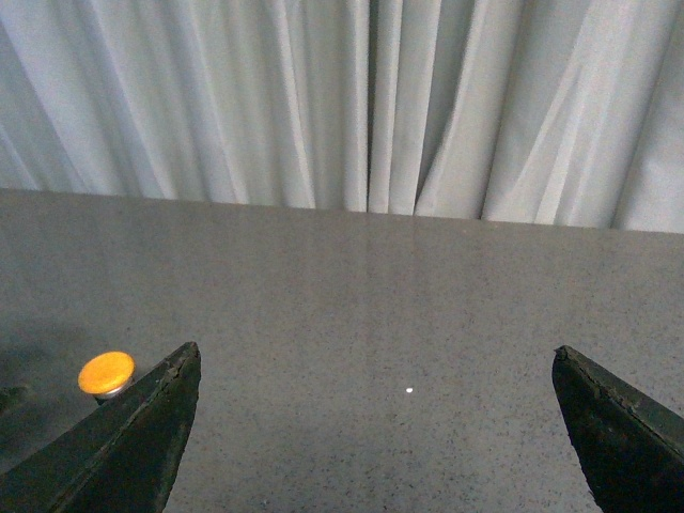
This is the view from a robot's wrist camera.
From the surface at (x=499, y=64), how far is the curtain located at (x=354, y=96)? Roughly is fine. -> About 7 inches apart.
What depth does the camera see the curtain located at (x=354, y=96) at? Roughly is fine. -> That's 23 inches.
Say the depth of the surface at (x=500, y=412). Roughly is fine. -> About 14 inches.
